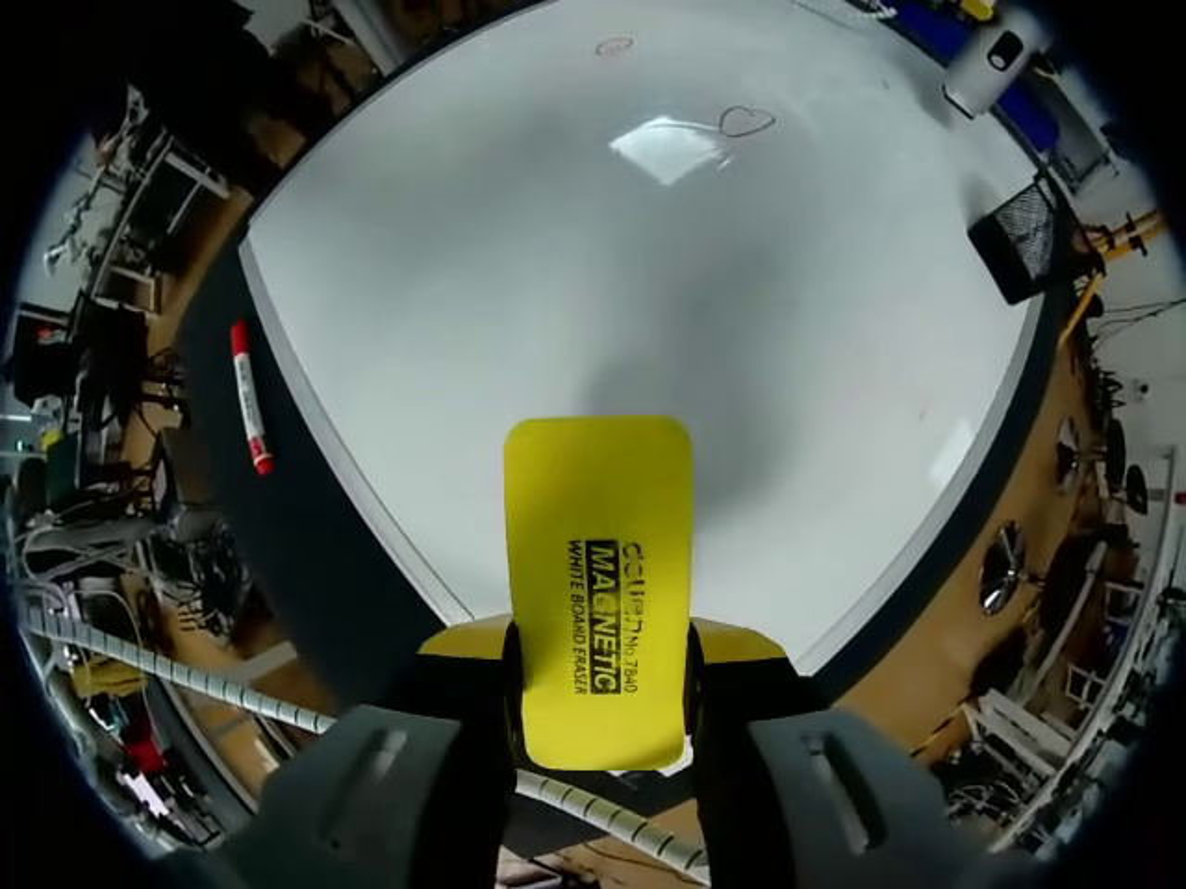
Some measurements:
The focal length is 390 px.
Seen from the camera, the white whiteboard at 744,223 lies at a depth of 0.183 meters.
